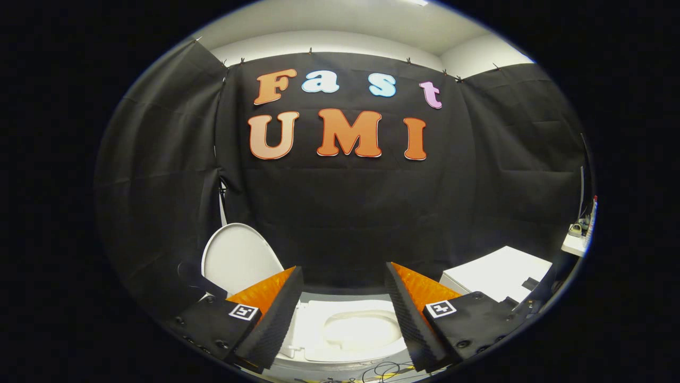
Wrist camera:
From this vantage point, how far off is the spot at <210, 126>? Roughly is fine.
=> It's roughly 31 inches from the lens.
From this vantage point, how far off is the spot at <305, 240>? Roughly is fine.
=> It's roughly 50 inches from the lens.
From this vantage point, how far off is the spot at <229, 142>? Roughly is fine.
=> It's roughly 38 inches from the lens.
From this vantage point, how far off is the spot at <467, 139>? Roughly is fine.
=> It's roughly 44 inches from the lens.
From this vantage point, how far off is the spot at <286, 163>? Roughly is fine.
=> It's roughly 43 inches from the lens.
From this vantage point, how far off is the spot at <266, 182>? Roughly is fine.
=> It's roughly 45 inches from the lens.
